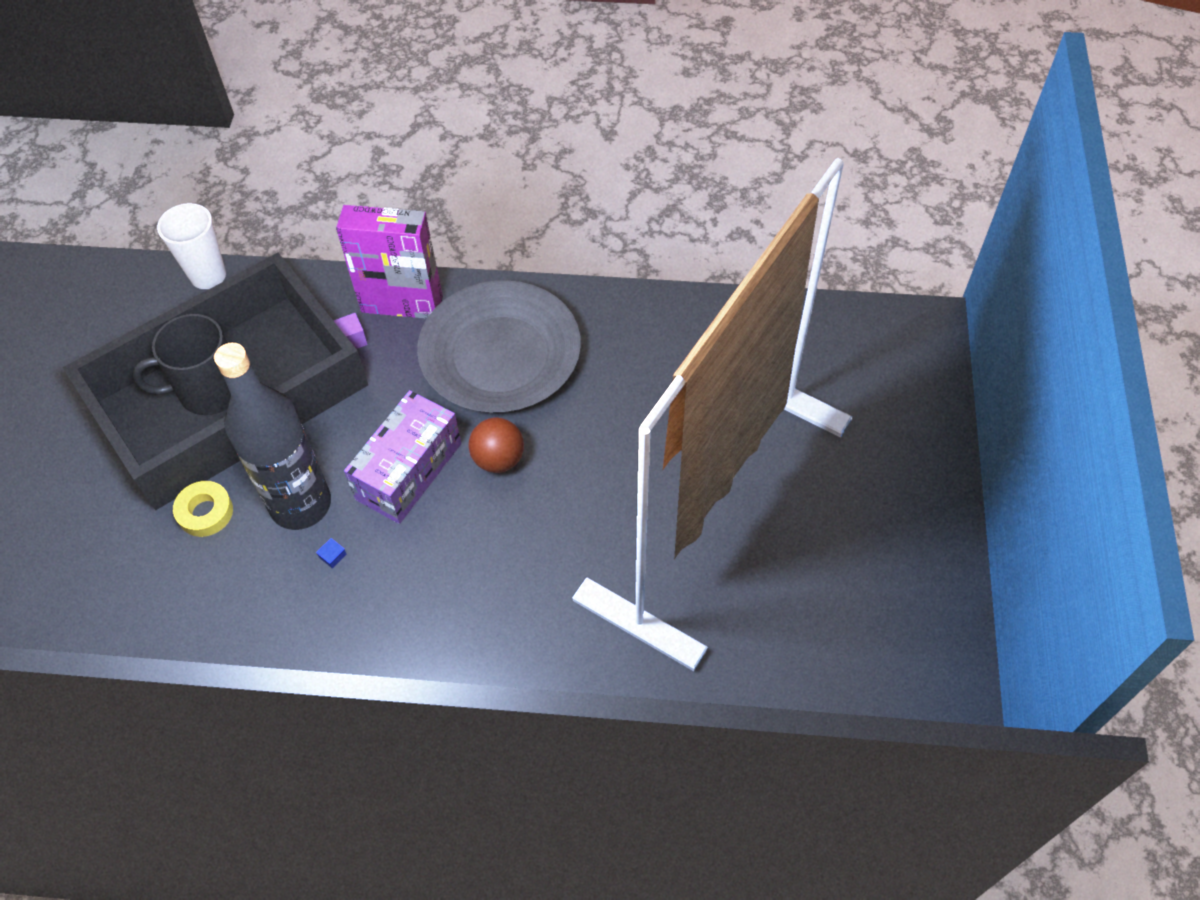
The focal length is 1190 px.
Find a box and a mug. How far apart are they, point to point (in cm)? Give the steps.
Box: pixel (390, 260), depth ≈ 149.0 cm
Mug: pixel (188, 350), depth ≈ 151.2 cm
Gap in the image plane ≈ 28.2 cm
Depth gap = 151.2 - 149.0 = 2.2 cm
Distance = sqrt(gap in the image plane^2 + depth gap^2) = sqrt(28.2^2 + 2.2^2) = 28.3 cm
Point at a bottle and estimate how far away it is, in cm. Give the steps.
Pixel: (272, 445)
Opposite edges: (236, 451), (299, 419)
Size in pixels = sqrt((299 - 236)^2 + (451 - 419)^2) = 71 px
Real size ≈ 7.4 cm
Distance = focal length * real size / size in pixels = 1190 * 7.4 / 71 = 124.0 cm
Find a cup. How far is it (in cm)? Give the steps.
Pixel: (193, 244)
Opposite edges: (175, 258), (214, 232)
Size in pixels = sqrt((214 - 175)^2 + (258 - 232)^2) = 47 px
Real size ≈ 6.1 cm
Distance = focal length * real size / size in pixels = 1190 * 6.1 / 47 = 154.4 cm
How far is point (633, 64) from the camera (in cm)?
307.3
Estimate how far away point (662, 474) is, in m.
1.454
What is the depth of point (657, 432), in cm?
148.6
